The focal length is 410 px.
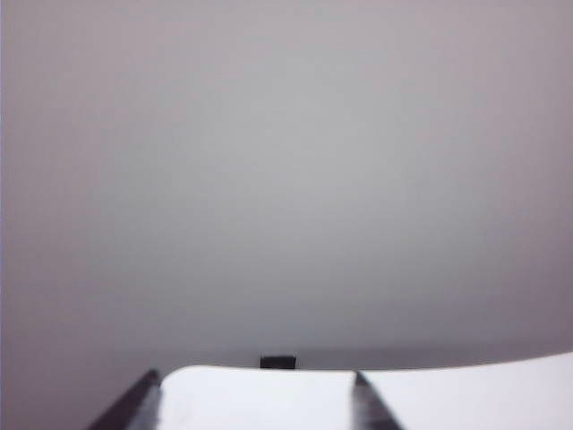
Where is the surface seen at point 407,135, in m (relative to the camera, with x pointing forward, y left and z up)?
(0.823, -0.230, 0.163)

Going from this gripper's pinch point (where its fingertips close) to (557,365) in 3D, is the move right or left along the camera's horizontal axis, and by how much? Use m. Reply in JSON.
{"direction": "right", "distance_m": 0.400}

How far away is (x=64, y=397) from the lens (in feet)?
3.177

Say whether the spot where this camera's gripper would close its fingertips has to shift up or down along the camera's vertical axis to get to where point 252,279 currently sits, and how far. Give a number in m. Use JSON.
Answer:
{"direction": "down", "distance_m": 0.100}

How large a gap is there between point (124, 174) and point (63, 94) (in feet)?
0.578

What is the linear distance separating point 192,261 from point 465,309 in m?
0.649

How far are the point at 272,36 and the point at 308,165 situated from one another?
0.815ft

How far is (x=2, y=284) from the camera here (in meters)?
0.853

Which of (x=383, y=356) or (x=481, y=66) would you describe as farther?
(x=383, y=356)

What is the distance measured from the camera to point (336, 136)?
2.660ft

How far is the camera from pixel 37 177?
2.603 ft

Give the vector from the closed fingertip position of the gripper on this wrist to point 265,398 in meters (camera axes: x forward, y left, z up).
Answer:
(0.404, 0.026, -0.185)

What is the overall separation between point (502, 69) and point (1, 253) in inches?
42.09

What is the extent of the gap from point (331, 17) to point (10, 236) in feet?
2.502

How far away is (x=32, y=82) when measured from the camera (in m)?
0.747

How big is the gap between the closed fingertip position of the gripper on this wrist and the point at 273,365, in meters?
0.941

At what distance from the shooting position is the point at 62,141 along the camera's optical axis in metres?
0.778

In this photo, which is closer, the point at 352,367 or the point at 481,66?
the point at 481,66

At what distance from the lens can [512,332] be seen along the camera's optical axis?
1.016 metres

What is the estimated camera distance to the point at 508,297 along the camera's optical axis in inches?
38.54

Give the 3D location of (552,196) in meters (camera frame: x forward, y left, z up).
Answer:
(0.896, -0.568, 0.043)

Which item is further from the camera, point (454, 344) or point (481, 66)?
point (454, 344)

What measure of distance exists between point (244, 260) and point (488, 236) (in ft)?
1.783

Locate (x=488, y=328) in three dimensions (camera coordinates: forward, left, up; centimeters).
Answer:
(100.4, -47.7, -27.6)

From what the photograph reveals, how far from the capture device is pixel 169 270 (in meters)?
0.867
